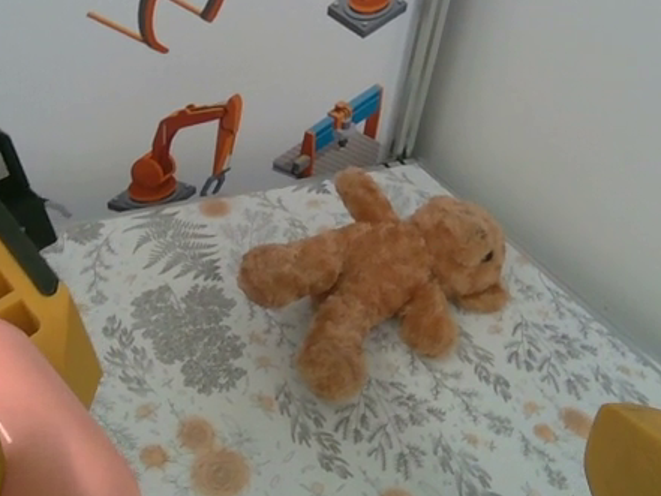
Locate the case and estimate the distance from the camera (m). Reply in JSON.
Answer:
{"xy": [35, 447], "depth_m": 0.101}

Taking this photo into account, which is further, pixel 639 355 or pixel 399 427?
pixel 639 355

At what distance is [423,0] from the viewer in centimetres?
82.6

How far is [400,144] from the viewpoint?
965mm

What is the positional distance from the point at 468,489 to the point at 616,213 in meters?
0.381

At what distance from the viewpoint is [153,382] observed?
53.3 cm

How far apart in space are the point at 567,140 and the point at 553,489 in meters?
0.419

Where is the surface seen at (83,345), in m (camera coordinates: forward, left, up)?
(0.148, 0.063, -0.025)

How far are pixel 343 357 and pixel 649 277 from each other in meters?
0.392

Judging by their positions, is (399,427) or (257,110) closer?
(399,427)

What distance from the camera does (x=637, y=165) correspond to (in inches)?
26.23

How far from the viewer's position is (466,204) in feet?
2.220

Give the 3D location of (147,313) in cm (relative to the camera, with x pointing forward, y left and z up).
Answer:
(59.8, 18.8, -6.7)

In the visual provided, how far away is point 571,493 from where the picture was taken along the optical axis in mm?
507

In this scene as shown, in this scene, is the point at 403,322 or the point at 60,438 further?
the point at 403,322

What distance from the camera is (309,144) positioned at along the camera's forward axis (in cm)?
89.7

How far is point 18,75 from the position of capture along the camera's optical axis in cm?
62.8

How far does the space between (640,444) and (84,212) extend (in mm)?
790
